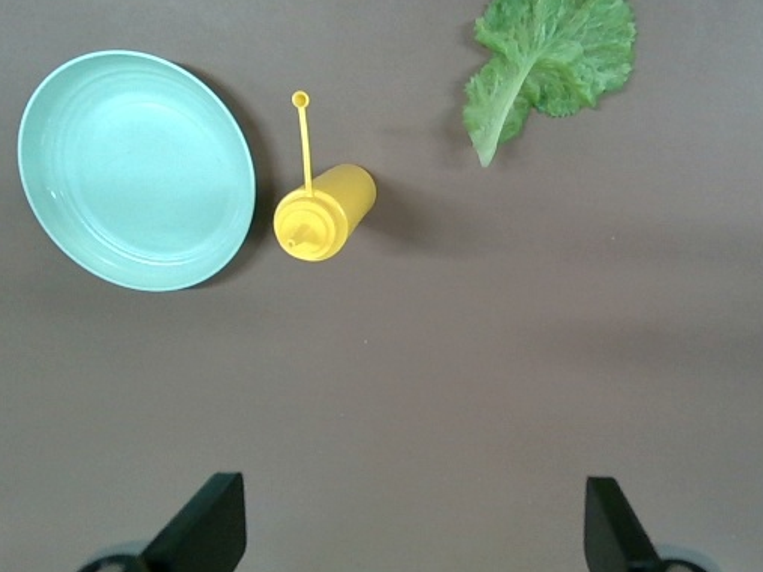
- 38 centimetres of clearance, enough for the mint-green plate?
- Yes.
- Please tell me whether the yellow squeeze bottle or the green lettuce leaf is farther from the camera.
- The green lettuce leaf.
